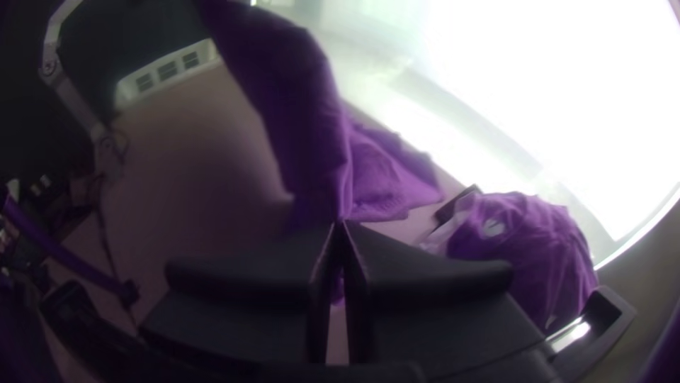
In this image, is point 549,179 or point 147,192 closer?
point 147,192

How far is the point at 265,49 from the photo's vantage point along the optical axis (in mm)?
130

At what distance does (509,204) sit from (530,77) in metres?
0.342

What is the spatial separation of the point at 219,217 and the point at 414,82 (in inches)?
24.22

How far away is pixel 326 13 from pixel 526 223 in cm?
83.9

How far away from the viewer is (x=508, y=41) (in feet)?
1.360

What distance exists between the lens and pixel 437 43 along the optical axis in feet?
1.814

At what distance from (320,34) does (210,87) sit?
0.440 meters

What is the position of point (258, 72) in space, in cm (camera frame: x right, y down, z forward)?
(-4.9, -5.4, 13.3)

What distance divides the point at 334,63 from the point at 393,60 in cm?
25.2

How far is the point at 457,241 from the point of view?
310 millimetres

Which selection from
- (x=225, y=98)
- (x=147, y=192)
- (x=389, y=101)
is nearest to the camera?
(x=147, y=192)

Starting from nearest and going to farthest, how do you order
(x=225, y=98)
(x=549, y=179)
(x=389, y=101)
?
1. (x=549, y=179)
2. (x=225, y=98)
3. (x=389, y=101)

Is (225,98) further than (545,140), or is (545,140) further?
(225,98)

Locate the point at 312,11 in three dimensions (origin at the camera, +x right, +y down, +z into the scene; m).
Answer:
(-0.107, -0.564, 0.783)

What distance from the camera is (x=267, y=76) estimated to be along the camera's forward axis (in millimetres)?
131

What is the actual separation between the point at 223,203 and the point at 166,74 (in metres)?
0.947

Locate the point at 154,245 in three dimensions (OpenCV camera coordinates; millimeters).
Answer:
(-373, 165, 359)

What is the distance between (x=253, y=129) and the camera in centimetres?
59.9

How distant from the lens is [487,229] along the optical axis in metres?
0.290

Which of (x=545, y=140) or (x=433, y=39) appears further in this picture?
(x=433, y=39)

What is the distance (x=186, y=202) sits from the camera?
0.436 m

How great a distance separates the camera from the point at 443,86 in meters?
0.605
